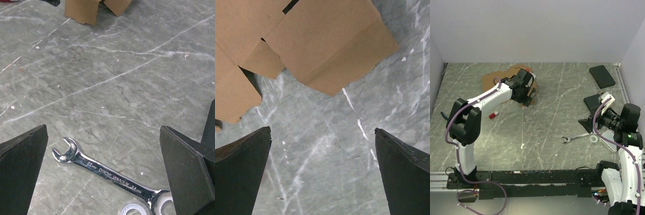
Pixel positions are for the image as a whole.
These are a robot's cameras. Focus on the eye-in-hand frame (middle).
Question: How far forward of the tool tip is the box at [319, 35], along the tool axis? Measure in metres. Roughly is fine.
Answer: 0.07 metres.

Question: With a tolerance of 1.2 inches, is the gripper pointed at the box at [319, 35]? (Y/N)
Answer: N.

